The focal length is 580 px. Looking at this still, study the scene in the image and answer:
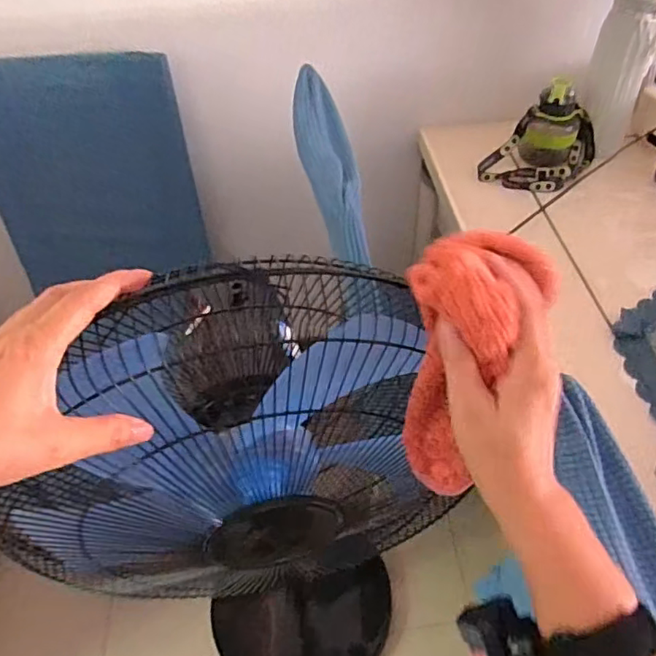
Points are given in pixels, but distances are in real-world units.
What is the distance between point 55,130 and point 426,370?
3.263 ft

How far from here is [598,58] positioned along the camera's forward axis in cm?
106.4

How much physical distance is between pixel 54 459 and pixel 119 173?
0.953 m

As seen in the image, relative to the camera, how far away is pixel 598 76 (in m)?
1.078

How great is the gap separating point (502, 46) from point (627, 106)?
0.271 metres

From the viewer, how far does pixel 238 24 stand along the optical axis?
3.688 ft

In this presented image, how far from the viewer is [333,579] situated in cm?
157.1

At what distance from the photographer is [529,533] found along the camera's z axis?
32.2cm

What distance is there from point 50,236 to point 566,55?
1075 millimetres

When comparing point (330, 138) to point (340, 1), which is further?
point (340, 1)

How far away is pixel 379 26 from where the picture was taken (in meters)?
1.161

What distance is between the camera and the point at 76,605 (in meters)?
1.310

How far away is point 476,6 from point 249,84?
1.552 ft

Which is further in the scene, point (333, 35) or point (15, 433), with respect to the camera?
point (333, 35)

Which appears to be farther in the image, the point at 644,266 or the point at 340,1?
the point at 340,1

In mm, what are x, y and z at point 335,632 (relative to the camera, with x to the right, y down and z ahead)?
(22, 807, 1538)

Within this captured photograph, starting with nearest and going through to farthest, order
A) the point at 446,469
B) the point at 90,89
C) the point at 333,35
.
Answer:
the point at 446,469, the point at 90,89, the point at 333,35

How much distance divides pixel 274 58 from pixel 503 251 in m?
0.985

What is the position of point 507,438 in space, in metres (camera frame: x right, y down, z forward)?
(0.103, 0.063, 0.326)

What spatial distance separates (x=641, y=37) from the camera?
0.998 m

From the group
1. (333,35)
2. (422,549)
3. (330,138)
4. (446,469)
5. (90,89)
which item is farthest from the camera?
(422,549)

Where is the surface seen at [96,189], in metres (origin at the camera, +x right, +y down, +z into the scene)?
(-0.446, -0.269, 1.156)

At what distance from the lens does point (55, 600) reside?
1.308m
